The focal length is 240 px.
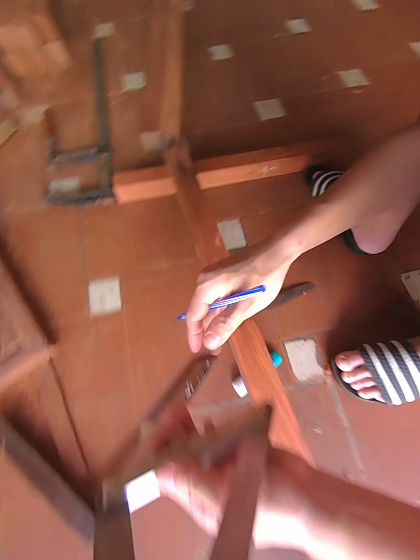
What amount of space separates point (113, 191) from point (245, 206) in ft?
1.041

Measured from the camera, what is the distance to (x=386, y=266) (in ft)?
1.787

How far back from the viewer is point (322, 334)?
1.614ft

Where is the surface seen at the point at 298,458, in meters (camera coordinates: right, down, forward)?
(0.082, 0.166, 0.225)

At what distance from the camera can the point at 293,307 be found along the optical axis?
515 mm

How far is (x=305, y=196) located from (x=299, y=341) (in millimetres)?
360

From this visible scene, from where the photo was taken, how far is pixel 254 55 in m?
0.854

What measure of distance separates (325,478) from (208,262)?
328 mm

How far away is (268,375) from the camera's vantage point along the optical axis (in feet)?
1.252

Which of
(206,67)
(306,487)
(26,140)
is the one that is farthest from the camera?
(206,67)

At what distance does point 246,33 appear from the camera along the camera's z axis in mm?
783

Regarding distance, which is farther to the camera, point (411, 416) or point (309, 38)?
point (309, 38)

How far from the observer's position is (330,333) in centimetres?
49.3

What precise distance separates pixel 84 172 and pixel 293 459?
724 mm

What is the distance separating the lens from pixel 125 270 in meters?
0.545

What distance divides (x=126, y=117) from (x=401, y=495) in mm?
1040

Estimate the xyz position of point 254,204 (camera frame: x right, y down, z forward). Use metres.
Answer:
(0.110, -0.187, 0.598)

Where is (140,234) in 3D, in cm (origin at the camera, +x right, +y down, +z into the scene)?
(-16.6, -10.9, 57.0)

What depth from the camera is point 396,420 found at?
44.3cm

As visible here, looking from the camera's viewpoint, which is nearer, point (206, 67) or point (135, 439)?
point (135, 439)

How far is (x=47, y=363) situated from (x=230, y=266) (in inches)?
17.10

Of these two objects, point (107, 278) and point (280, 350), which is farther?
point (107, 278)

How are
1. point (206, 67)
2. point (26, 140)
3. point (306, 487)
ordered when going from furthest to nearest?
1. point (206, 67)
2. point (26, 140)
3. point (306, 487)
